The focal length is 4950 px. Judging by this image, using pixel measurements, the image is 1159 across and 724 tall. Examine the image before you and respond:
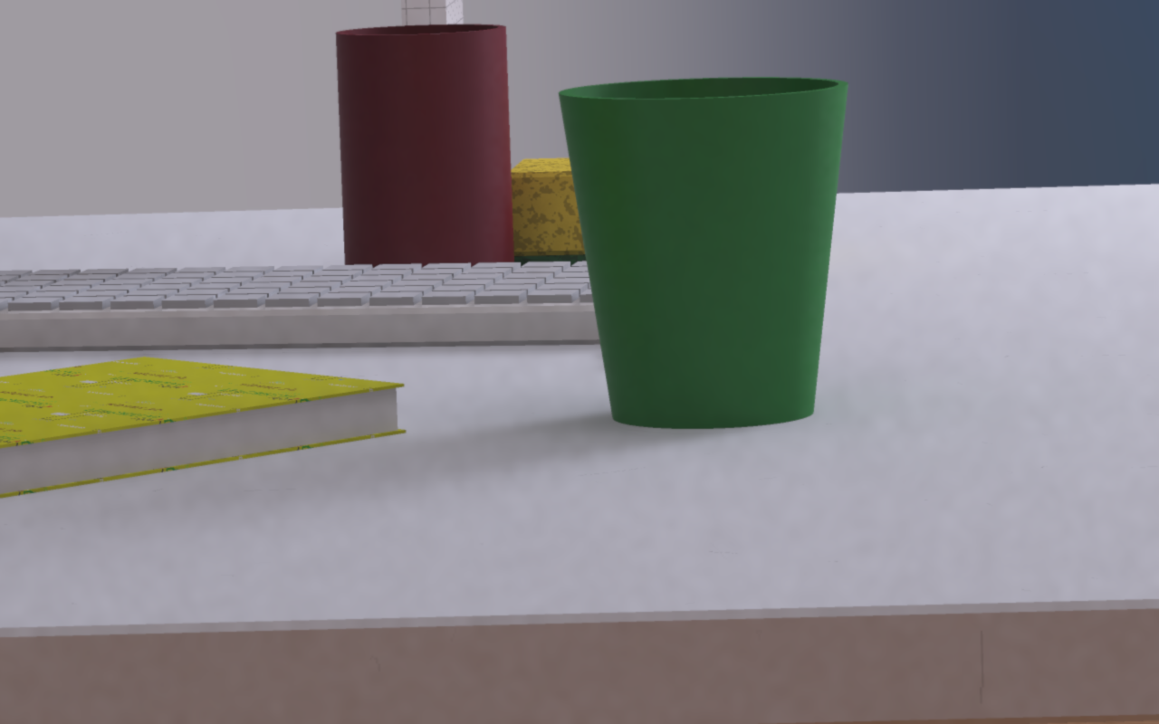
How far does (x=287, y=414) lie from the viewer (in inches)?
59.07

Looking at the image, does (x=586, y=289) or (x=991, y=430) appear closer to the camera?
(x=991, y=430)

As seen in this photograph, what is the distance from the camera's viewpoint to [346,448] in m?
1.503

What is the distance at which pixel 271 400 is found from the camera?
1.501m

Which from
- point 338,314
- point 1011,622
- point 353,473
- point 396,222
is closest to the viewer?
point 1011,622

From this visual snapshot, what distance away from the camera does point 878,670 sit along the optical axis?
3.941ft

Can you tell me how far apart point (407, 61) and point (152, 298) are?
0.192 m

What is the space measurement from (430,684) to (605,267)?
1.110ft

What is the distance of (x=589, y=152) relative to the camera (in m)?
1.517

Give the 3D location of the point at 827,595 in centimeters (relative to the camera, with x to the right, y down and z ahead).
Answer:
(6.1, 5.8, 121.8)

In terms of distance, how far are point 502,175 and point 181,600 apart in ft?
2.374

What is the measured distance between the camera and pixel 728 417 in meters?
1.518

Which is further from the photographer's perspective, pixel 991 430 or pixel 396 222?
pixel 396 222

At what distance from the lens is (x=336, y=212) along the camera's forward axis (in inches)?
89.56

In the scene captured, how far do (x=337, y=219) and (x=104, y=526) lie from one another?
0.880 metres

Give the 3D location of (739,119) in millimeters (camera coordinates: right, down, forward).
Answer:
(48, -73, 1496)

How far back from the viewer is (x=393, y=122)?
1.930 meters
